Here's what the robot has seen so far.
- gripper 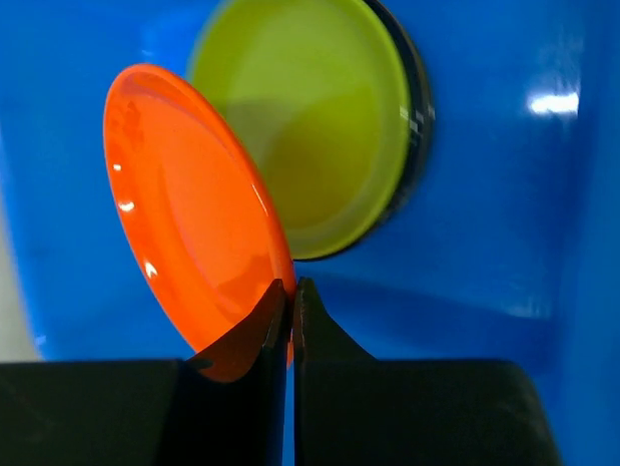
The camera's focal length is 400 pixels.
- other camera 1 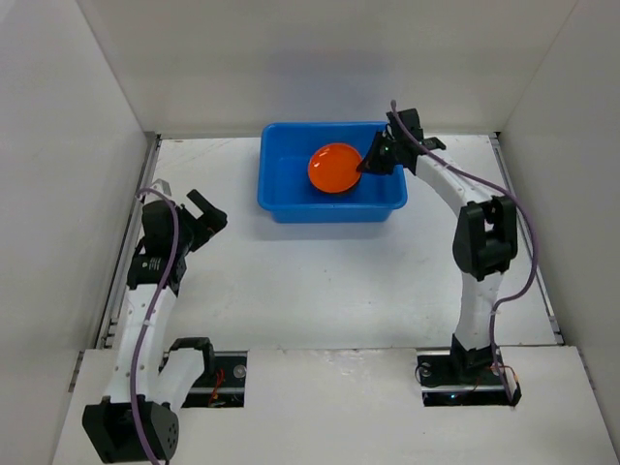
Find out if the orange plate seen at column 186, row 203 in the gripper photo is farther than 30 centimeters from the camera no
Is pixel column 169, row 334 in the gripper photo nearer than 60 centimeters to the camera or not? yes
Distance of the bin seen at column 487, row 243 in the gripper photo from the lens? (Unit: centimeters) 22.7 centimeters
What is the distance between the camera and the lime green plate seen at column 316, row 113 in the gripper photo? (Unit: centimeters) 22.3 centimeters
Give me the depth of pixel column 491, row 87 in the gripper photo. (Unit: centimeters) 20.8 centimeters
